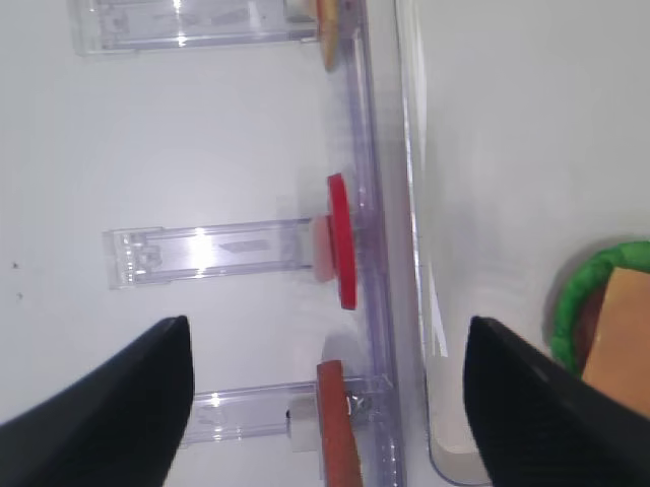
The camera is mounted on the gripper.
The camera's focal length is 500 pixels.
Let me know the depth of point <252, 150>.
a. 15.7 centimeters
b. 3.5 centimeters
c. 7.4 centimeters
d. 33.3 centimeters
Answer:
d
Can you tell if point <373, 255> is closer to the camera than point <131, 421>?
a. No
b. Yes
Answer:
a
Depth reading at point <416, 355>?
a. 7.9 centimeters
b. 16.6 centimeters
c. 35.0 centimeters
Answer:
c
the depth at point <405, 264>?
a. 49.8 centimeters
b. 23.5 centimeters
c. 16.1 centimeters
d. 34.2 centimeters
Answer:
d
More than 27 centimeters between the camera and point <405, 294>?
a. No
b. Yes
Answer:
b
What's the z-distance of point <253, 348> from the camera?
a. 89.6 centimeters
b. 34.4 centimeters
c. 55.5 centimeters
Answer:
b
